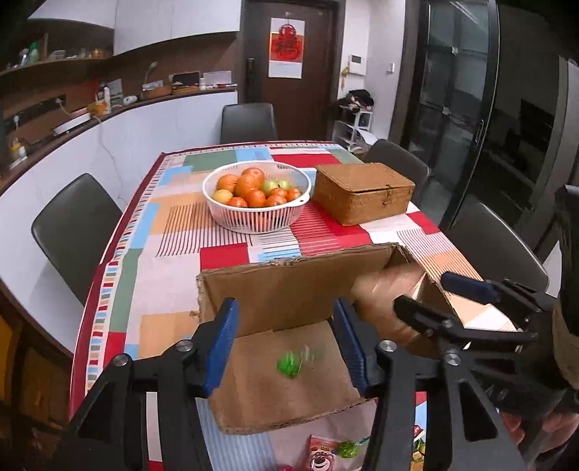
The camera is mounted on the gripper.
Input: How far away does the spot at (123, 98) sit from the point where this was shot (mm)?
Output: That's 1304 mm.
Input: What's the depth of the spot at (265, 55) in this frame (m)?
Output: 1.687 m or so.
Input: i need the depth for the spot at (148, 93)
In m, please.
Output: I'd estimate 1.334 m.
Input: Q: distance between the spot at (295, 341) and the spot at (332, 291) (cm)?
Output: approx 9.5 cm
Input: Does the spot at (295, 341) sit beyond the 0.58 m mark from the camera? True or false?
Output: false
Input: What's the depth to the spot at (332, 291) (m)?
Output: 0.275 m from the camera.
